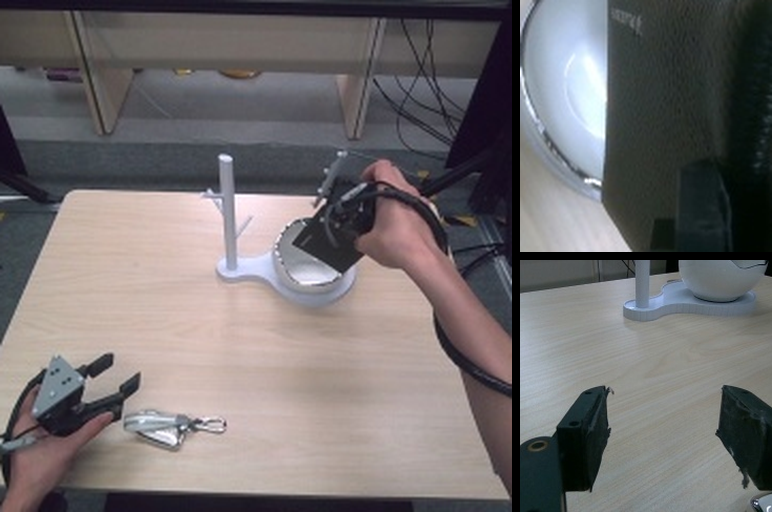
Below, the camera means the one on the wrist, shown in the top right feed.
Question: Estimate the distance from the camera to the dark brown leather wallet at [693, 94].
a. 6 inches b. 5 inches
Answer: b

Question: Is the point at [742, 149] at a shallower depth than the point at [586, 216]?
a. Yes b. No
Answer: a

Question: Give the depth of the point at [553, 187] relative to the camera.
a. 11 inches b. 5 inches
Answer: a

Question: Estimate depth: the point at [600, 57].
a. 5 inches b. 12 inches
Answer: b

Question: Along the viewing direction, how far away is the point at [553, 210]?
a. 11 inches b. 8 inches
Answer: a

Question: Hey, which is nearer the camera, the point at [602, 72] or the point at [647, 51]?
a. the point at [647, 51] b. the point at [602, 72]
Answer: a

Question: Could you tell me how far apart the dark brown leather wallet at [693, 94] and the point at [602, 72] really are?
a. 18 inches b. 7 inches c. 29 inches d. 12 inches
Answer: b

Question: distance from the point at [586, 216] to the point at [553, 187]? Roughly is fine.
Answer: 1 inch

